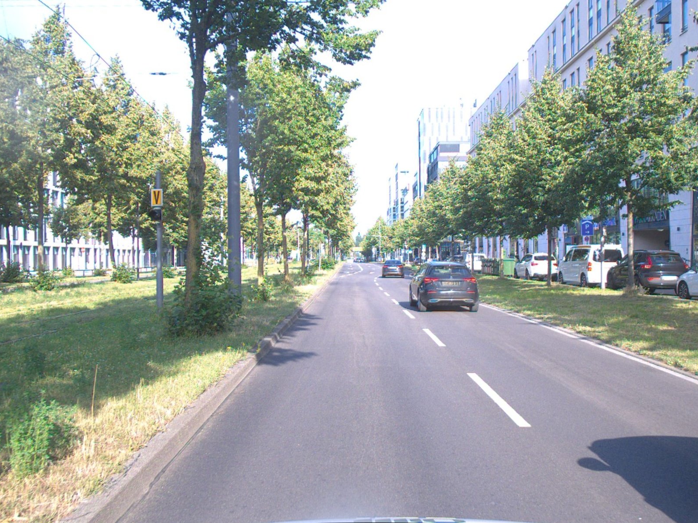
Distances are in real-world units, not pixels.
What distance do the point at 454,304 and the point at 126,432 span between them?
14972 millimetres

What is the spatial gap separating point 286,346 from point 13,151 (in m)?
21.9

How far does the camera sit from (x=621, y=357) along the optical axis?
37.1 feet

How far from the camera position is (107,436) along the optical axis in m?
5.43

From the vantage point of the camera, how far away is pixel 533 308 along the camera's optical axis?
20.5 m

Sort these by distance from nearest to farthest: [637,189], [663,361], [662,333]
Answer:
[663,361] → [662,333] → [637,189]

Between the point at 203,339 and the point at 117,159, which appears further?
the point at 117,159

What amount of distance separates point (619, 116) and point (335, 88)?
12397 millimetres

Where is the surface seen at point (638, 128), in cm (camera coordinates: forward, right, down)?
(2297, 957, -419)

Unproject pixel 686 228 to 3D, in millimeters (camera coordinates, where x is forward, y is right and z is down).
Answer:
(45693, 22217, -2060)

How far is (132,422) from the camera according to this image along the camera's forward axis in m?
5.94

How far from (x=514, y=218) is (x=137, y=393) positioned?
28591 mm

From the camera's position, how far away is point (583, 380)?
362 inches

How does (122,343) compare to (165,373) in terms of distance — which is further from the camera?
(122,343)

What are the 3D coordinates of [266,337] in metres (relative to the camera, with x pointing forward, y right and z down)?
(12.62, -1.46, 1.29)

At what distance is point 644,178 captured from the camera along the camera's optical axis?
22104 mm

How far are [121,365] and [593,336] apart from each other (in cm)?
907

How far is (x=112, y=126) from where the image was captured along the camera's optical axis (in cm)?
3282

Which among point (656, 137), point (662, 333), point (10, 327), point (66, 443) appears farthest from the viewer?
point (656, 137)

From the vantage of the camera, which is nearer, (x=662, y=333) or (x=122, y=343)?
(x=122, y=343)

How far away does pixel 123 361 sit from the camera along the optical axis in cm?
1001

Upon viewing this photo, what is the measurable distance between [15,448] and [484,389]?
221 inches

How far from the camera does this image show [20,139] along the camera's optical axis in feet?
102
